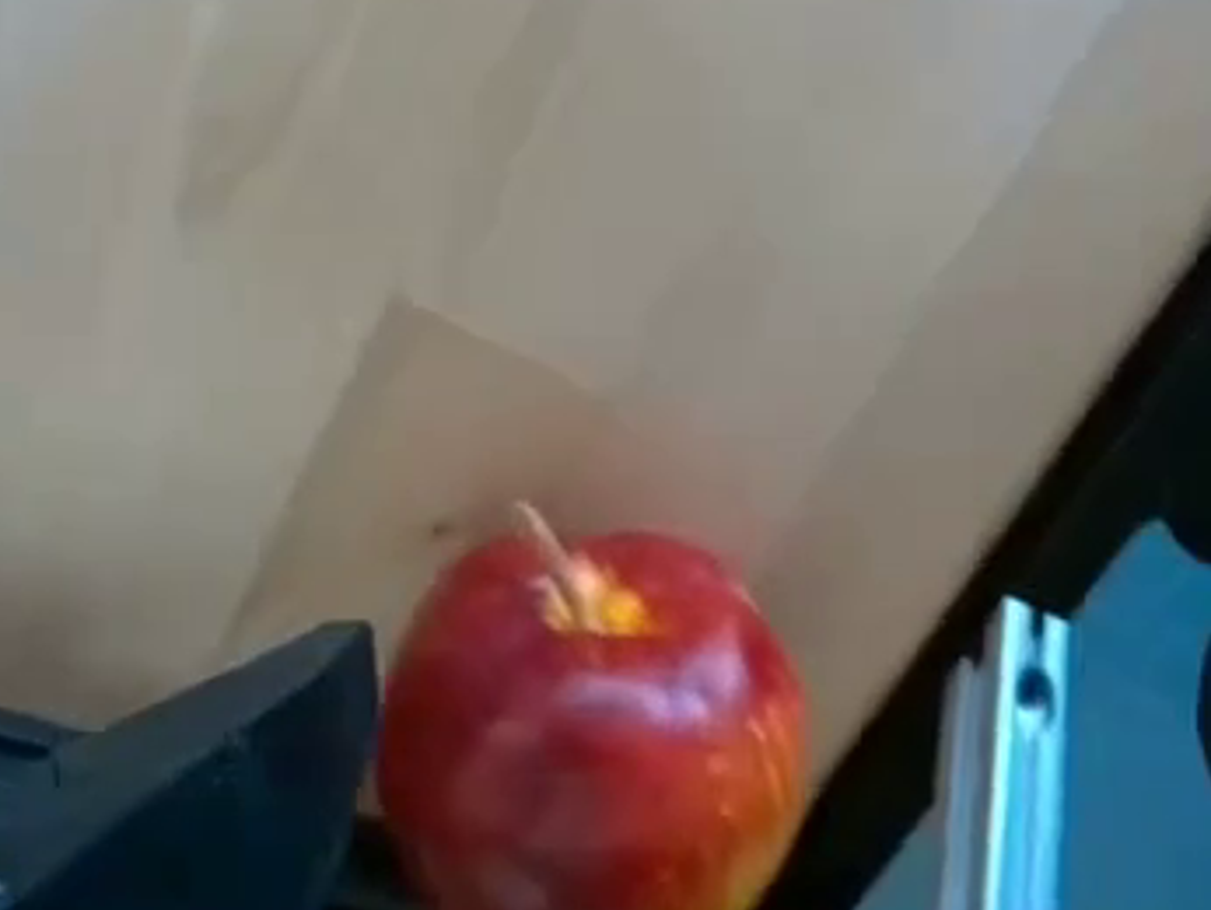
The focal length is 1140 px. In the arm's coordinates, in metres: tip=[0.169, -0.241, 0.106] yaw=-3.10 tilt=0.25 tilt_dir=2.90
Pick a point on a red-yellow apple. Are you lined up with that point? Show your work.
Red-yellow apple: at (582, 764)
Where the gripper would land: (547, 324)
Error right in the picture ≈ -0.006 m (measured in the arm's xy plane; from this camera angle, the point appears right of the landing spot)
Error up in the picture ≈ -0.057 m
Picture right, in the arm's axes = (cos(yaw), sin(yaw)) = (cos(-3.10), sin(-3.10)) = (-0.999, -0.042)
Picture up, in the arm's axes = (-sin(yaw), cos(yaw)) = (0.042, -0.999)
Move = error right × picture right + error up × picture up = -0.006 × (-0.999, -0.042) + (-0.057) × (0.042, -0.999) = (0.004, 0.057) m
New position = tip + move = (0.169, -0.241) + (0.004, 0.057) = (0.173, -0.184) m
Length of the move = √(0.004² + 0.057²) = 0.057 m
Lined up (within 0.02 m)? 0.057 ≥ 0.02, so no
